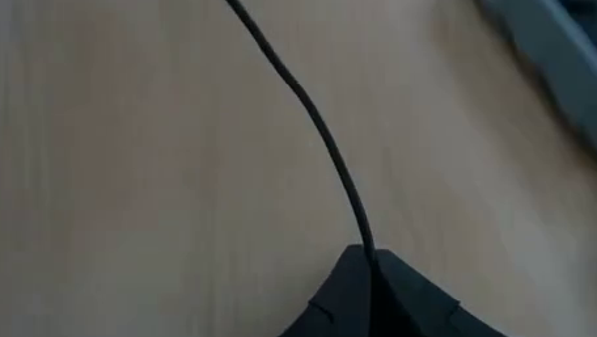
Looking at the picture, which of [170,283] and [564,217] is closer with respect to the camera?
[170,283]

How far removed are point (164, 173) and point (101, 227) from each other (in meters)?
0.02

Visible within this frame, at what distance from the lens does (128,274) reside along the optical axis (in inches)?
4.03

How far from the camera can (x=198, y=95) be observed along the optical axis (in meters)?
0.13

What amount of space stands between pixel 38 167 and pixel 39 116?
1.6 centimetres

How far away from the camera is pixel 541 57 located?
143 millimetres

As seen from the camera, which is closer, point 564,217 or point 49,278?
point 49,278

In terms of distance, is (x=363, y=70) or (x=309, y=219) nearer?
(x=309, y=219)

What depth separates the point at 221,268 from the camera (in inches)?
4.16

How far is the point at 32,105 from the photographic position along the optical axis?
12.2 centimetres

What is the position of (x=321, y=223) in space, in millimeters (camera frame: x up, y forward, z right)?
(-15, 115, 6)

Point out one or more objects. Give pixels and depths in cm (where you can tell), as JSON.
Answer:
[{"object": "bare table", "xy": [79, 155], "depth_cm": 11.6}, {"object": "thin black cord", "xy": [300, 96]}]

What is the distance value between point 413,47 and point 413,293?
104 millimetres

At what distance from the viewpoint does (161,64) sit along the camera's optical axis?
13.5 centimetres

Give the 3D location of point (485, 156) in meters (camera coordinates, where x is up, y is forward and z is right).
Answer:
(0.004, 0.134, 0.060)

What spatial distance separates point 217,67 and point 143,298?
0.239 ft

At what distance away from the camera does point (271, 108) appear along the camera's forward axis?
13.2cm

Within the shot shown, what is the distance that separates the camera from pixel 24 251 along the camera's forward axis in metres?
0.10
